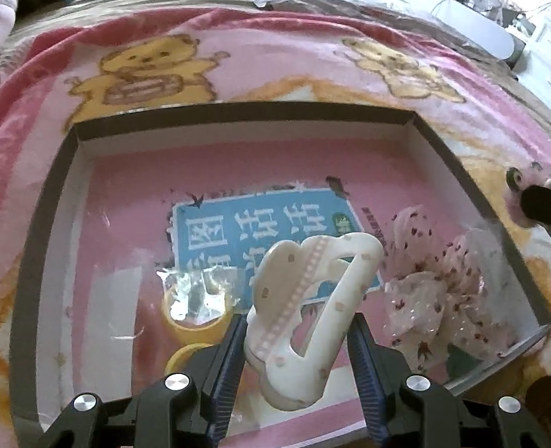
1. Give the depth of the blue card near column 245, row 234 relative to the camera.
Around 194 mm
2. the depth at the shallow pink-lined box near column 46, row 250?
Around 148 mm
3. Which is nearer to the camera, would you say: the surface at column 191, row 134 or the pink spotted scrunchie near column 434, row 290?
The pink spotted scrunchie near column 434, row 290
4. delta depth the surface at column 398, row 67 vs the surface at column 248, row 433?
Around 309 mm
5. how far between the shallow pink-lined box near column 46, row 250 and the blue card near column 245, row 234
Around 125 mm
